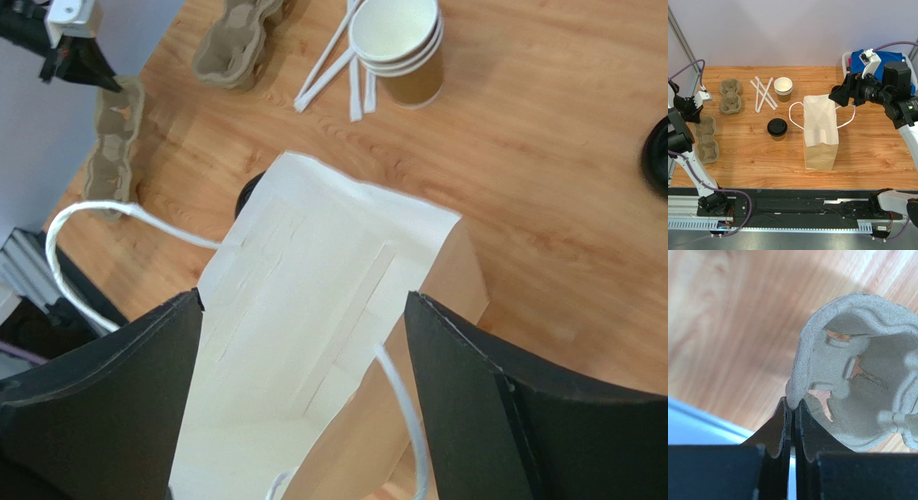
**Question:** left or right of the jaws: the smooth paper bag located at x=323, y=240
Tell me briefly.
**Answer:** Right for the smooth paper bag located at x=323, y=240.

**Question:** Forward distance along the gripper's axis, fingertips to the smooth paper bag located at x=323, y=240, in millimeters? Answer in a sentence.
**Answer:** I'd say 148 mm.

